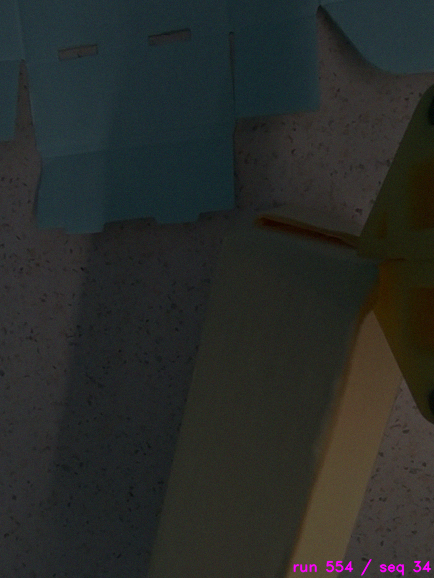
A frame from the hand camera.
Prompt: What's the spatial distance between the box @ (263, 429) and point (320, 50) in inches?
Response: around 6.4in

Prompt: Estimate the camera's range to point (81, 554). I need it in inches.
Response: around 9.9in

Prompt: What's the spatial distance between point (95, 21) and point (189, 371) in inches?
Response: around 6.9in

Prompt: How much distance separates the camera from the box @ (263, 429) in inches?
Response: around 4.4in

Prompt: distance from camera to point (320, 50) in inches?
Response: around 7.2in

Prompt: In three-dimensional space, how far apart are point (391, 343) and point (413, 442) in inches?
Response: around 6.4in

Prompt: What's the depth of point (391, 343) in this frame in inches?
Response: around 3.0in

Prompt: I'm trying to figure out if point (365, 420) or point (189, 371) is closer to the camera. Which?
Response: point (365, 420)

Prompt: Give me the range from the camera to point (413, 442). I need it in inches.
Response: around 8.2in

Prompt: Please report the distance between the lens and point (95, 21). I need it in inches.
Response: around 7.6in

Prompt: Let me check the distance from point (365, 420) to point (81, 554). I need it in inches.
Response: around 8.6in

